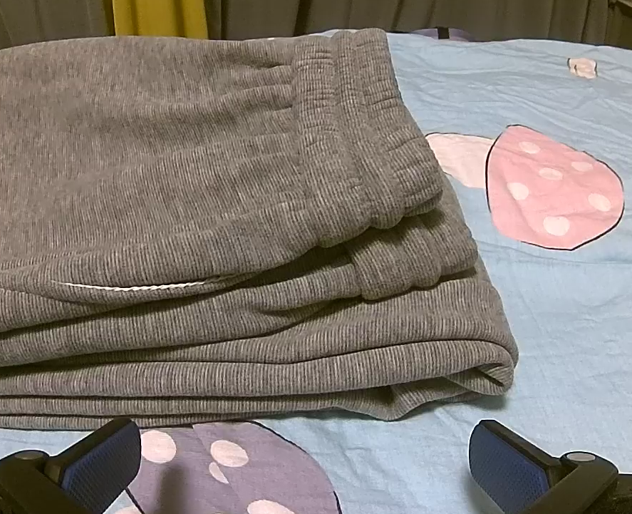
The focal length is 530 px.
Checking: how far is the point at (456, 442) from my camera right now? ~18.7 centimeters.
distance the point at (58, 158) and the point at (472, 31) ~111.2 centimeters.
What distance separates the point at (105, 446) from the point at (222, 447)? ~8.4 centimeters.
How far back from the lens is the point at (222, 447)? ~18.3 centimeters.
Find the depth of the point at (208, 479). ~17.4 centimeters.
